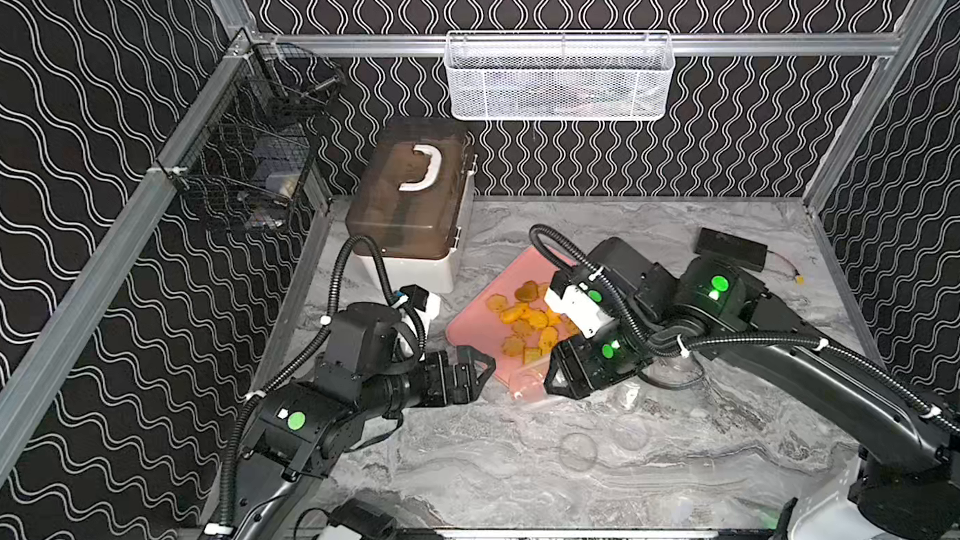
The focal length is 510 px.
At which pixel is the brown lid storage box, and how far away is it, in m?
(410, 199), 1.087 m
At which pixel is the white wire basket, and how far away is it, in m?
(537, 70), 0.608 m
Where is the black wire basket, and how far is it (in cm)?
(244, 150), 95.6 cm
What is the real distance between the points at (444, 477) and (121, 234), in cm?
57.1
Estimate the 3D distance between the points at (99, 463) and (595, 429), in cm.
68.9
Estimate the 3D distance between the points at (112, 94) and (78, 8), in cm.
10.0
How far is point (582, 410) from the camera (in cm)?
91.1
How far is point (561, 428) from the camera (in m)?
0.889
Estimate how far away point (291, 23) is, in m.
0.942
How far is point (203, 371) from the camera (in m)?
0.841
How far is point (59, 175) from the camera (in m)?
0.574
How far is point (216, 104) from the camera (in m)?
0.814
